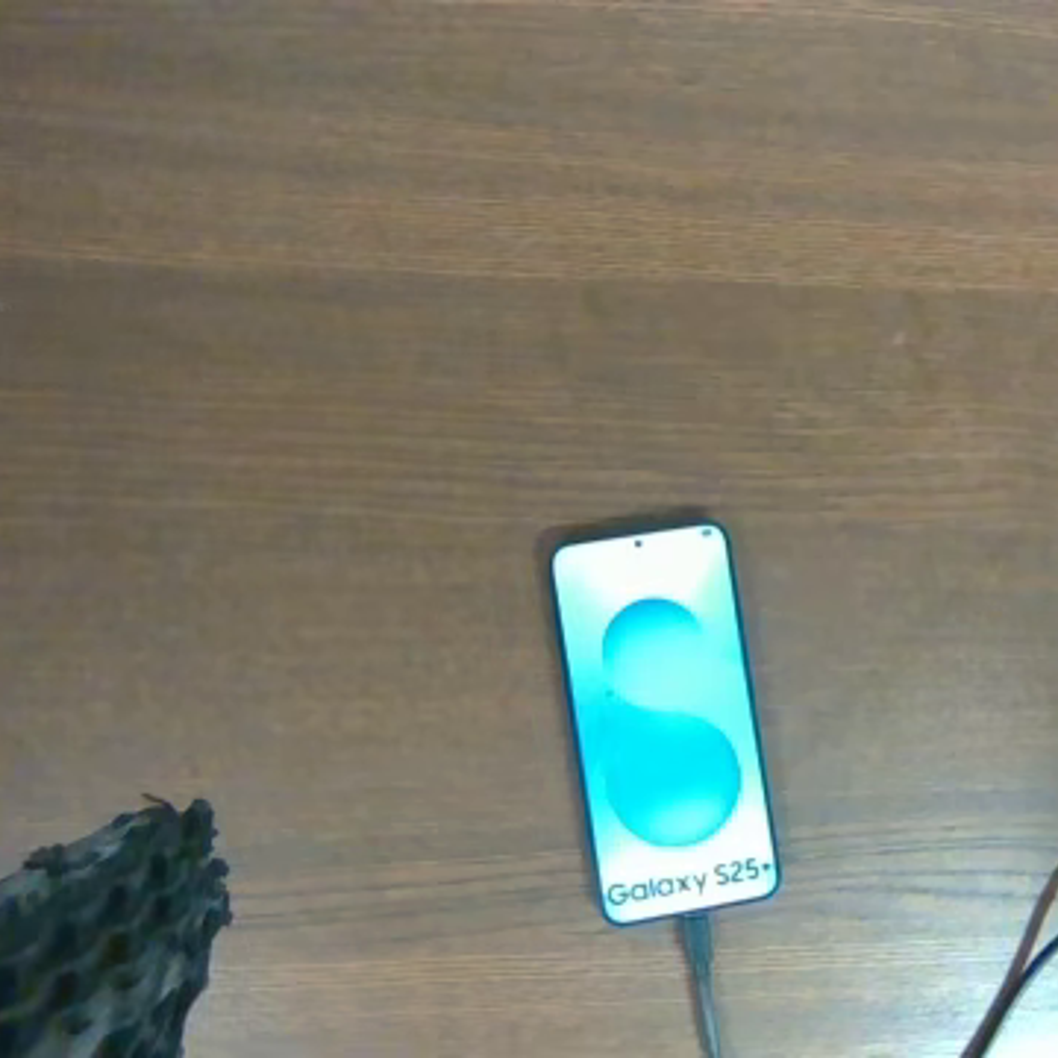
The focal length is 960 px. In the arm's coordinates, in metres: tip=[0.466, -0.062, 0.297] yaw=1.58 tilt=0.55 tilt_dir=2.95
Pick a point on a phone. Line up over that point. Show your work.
Phone: at (656, 662)
Spot straight below the gripper: (580, 670)
Gap right in the image: about 0.030 m
Gap up in the image: about 0.004 m
Image right, in the arm's axes = (cos(yaw), sin(yaw)) = (cos(1.58), sin(1.58)) = (-0.009, 1.000)
Image up, in the arm's axes = (-sin(yaw), cos(yaw)) = (-1.000, -0.009)
Move = gap right * image right + gap up * image up = 0.030 * (-0.009, 1.000) + 0.004 * (-1.000, -0.009) = (-0.004, 0.030) m
Target = tip + move = (0.466, -0.062) + (-0.004, 0.030) = (0.462, -0.032) m
Distance to move = sqrt((-0.004)^2 + 0.030^2) = 0.030 m
Lined up already (within 0.02 m)? 0.030 >= 0.02, so no
